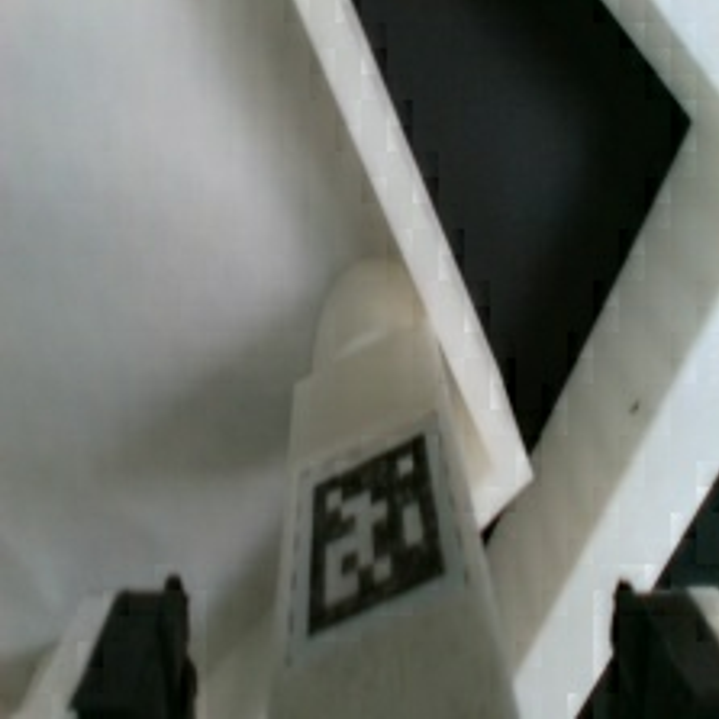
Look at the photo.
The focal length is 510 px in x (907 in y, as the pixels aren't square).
(1) distance from camera to the spot at x=688, y=269? Use inches. Number only.
Solution: 4.6
(2) What's the range from the camera to the spot at x=278, y=343? Use inches. Number only.
Solution: 5.4
(3) How far away does the spot at x=17, y=598 sit from the point where this was shot? Use inches. Number only.
Solution: 6.1
